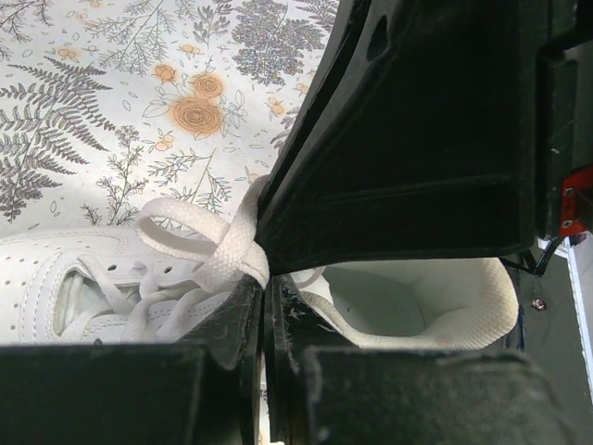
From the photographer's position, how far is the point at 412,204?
10.1 centimetres

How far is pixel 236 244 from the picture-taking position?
0.362ft

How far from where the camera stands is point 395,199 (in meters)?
0.101

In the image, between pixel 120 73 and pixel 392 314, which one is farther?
pixel 120 73

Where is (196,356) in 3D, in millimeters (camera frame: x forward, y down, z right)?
(33, 11, -8)

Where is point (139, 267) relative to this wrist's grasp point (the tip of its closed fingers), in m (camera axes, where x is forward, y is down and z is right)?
(0.023, -0.001, -0.059)

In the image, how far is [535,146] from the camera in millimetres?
83

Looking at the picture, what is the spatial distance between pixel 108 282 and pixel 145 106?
0.209 metres

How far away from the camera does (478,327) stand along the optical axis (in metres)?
0.183

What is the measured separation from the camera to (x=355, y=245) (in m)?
0.114

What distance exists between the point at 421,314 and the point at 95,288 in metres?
0.168

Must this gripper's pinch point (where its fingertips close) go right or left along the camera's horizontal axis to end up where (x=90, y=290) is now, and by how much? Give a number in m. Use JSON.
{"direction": "left", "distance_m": 0.078}

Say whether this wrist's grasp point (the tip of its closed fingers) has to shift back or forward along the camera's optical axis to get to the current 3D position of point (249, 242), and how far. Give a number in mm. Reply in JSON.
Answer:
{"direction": "back", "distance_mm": 34}

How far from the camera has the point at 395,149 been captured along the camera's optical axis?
0.091 metres

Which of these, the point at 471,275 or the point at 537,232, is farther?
the point at 471,275

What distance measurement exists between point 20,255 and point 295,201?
142 millimetres

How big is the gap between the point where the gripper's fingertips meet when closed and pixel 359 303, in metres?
0.118

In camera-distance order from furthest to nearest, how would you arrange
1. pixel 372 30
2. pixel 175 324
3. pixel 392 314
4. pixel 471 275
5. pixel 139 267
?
pixel 392 314, pixel 471 275, pixel 139 267, pixel 175 324, pixel 372 30

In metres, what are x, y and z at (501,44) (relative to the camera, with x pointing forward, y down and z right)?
(0.073, -0.032, 0.036)

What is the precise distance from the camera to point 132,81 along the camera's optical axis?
336mm

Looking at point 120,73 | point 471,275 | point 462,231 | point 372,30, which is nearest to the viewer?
point 372,30

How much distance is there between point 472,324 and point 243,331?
0.457 ft

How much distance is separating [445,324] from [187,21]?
376 millimetres

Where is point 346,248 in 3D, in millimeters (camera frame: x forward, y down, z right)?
(115, 8, 14)

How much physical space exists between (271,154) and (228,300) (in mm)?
252

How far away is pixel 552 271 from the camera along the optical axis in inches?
14.68

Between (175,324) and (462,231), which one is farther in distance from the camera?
(175,324)
